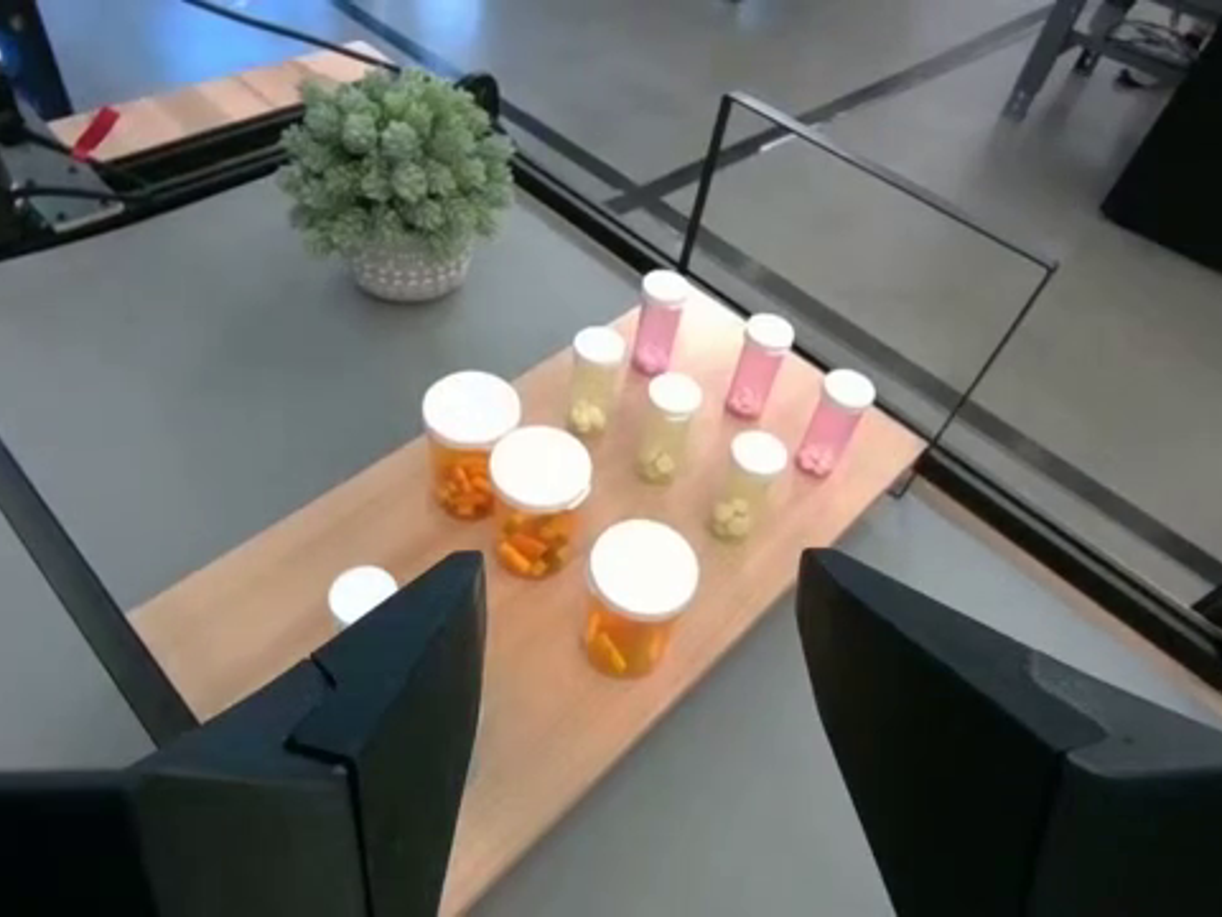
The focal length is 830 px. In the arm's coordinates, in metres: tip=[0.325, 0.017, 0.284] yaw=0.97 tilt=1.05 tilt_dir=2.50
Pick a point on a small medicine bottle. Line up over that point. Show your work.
Small medicine bottle: at (642, 559)
Spot straight below the gripper: below the picture
Error right in the picture ≈ 0.024 m
Error up in the picture ≈ 0.129 m
Picture right, in the arm's axes = (cos(yaw), sin(yaw)) = (cos(0.97), sin(0.97)) = (0.565, 0.825)
Picture up, in the arm's axes = (-sin(yaw), cos(yaw)) = (-0.825, 0.565)
Move = error right · picture right + error up · picture up = 0.024 · (0.565, 0.825) + 0.129 · (-0.825, 0.565) = (-0.093, 0.093) m
Target = tip + move = (0.325, 0.017) + (-0.093, 0.093) = (0.232, 0.110) m
Distance to move = √((-0.093)² + 0.093²) = 0.132 m
Lined up to begin with (within 0.02 m)? 0.132 ≥ 0.02, so no
